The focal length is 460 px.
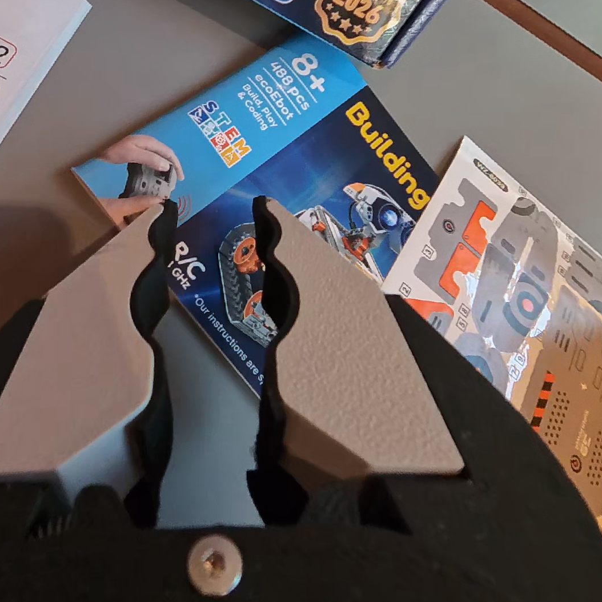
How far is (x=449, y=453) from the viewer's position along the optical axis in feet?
0.241

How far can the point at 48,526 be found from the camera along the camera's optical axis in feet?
0.198

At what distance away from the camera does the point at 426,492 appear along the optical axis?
0.225 ft

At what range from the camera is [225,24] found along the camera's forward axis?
0.175 meters

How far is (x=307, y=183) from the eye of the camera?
0.576 feet

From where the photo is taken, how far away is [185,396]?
0.144 m

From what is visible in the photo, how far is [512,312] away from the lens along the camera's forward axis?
0.213 metres

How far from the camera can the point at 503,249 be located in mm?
219

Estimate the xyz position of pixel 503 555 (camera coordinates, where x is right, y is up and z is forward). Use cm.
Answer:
(2.2, -2.9, 6.4)

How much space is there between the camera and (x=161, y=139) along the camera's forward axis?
0.483ft
